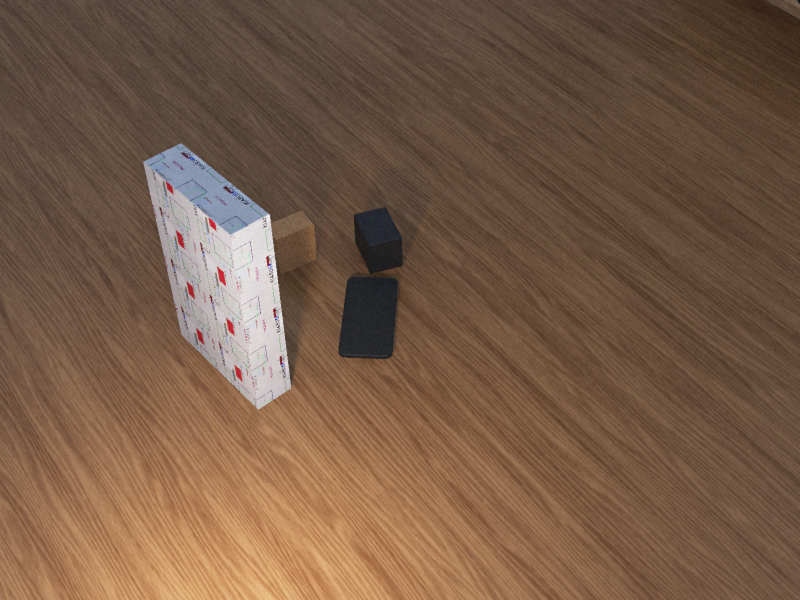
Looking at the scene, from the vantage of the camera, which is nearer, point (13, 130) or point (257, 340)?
point (257, 340)

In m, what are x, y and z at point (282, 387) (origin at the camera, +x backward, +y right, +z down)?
(-1.502, -0.161, 0.120)

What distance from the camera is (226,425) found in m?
1.474

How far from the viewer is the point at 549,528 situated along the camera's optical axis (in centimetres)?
135.6

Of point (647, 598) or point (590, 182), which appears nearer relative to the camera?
point (647, 598)

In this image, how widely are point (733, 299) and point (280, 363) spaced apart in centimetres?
68.0

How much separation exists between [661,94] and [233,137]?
776 mm

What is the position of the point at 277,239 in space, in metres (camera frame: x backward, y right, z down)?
(-1.627, -0.181, -0.090)

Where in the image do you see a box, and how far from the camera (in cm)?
(293, 242), 164.9 cm

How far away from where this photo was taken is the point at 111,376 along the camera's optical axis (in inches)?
60.51

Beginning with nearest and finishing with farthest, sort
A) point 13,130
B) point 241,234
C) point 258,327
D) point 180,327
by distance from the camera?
point 241,234 < point 258,327 < point 180,327 < point 13,130

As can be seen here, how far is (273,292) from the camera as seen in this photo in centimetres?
137.7

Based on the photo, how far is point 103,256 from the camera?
1711 millimetres

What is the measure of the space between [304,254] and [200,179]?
361 millimetres

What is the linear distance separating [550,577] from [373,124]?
931mm

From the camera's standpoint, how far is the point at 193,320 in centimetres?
151.7

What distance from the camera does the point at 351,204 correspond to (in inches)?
70.56

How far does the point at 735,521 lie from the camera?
136.0 centimetres
